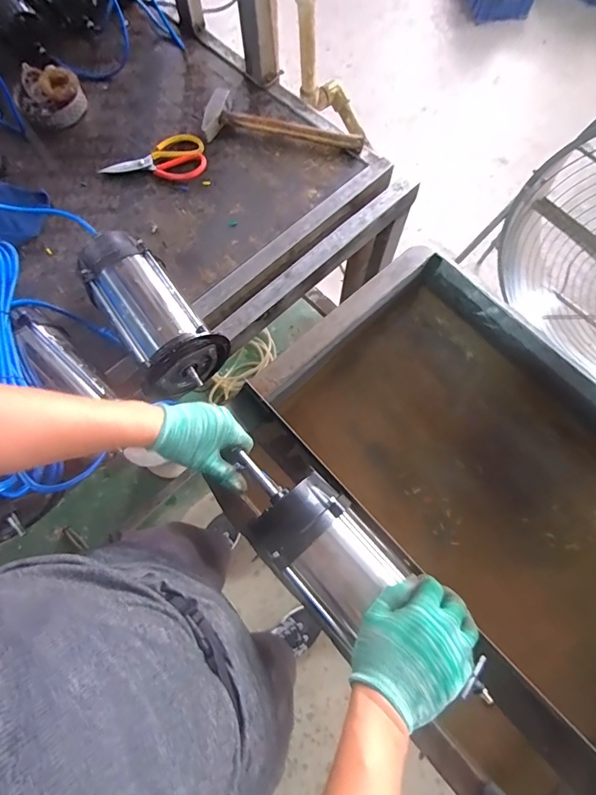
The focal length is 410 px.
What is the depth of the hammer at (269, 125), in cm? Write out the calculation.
Edges: (200, 126), (363, 137)
Physical size across the line of sight ~ 33.4 cm
Size in pixels = sqrt((363 - 200)**2 + (137 - 126)**2) = 163 px
Depth = focal length * physical size / size in pixels = 410 * 33.4 / 163 = 84.0 cm
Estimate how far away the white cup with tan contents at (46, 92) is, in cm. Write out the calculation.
Edges: (14, 97), (86, 97)
Physical size across the line of sight ~ 15.2 cm
Size in pixels = 86 - 14 = 72 px
Depth = focal length * physical size / size in pixels = 410 * 15.2 / 72 = 86.6 cm
